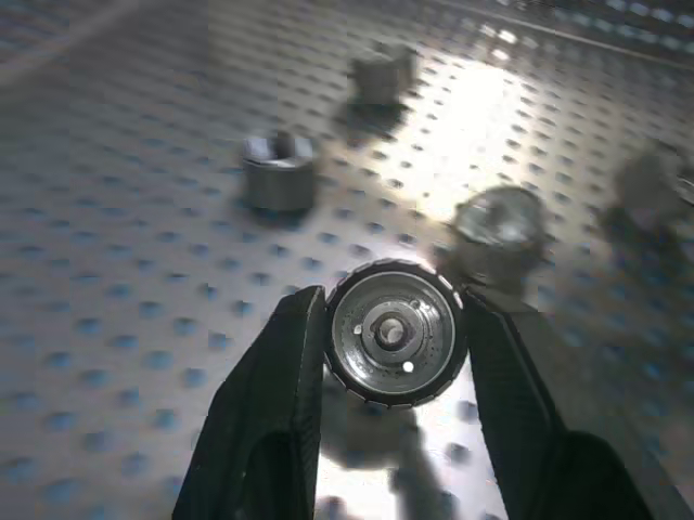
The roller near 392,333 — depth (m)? About 0.108 m.
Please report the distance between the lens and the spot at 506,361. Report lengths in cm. About 7.3 cm.
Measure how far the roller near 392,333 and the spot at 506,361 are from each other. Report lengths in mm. About 38 mm.
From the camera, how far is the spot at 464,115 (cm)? About 24.4 cm.
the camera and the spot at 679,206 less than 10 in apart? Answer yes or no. Yes.
